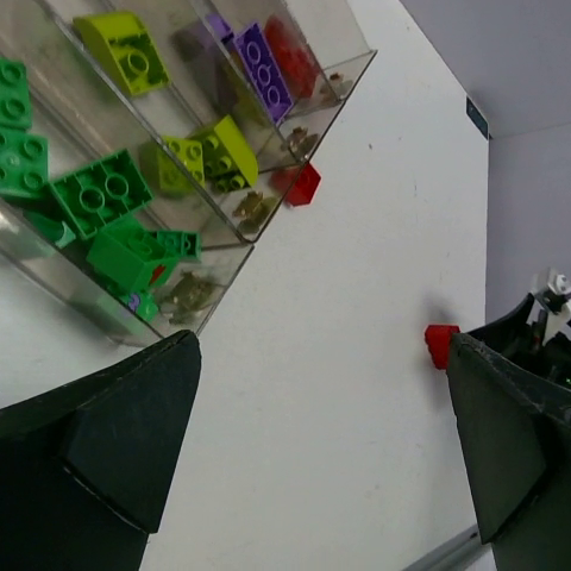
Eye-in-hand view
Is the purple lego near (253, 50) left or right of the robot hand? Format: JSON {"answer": "left"}
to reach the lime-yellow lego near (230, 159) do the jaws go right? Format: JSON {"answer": false}
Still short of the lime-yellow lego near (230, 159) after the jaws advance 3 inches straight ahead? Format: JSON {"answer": true}
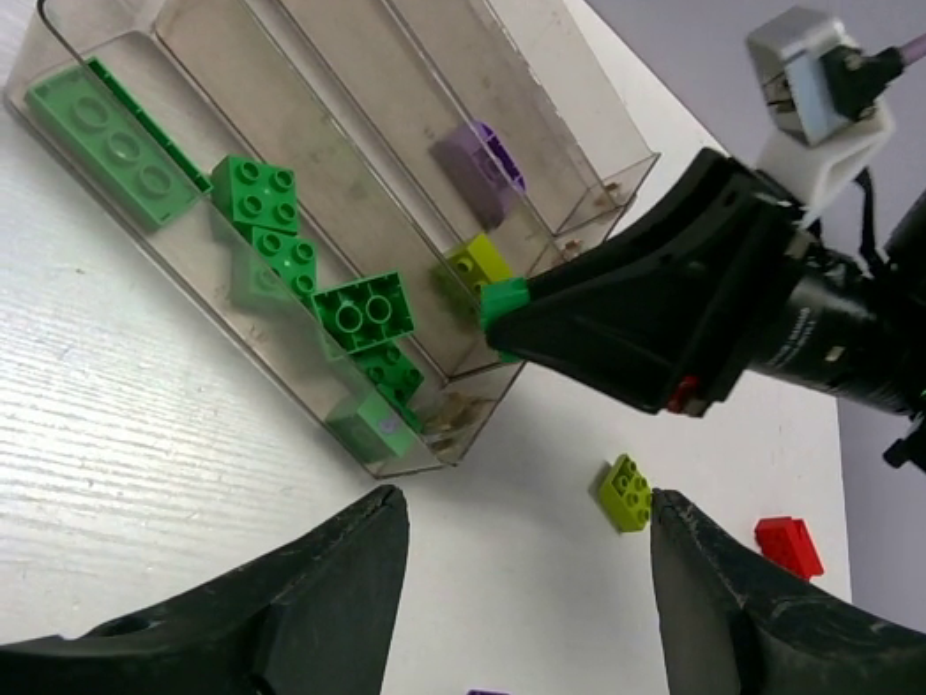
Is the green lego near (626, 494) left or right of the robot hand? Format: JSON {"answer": "right"}
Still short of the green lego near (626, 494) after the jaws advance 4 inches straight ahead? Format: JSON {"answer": true}
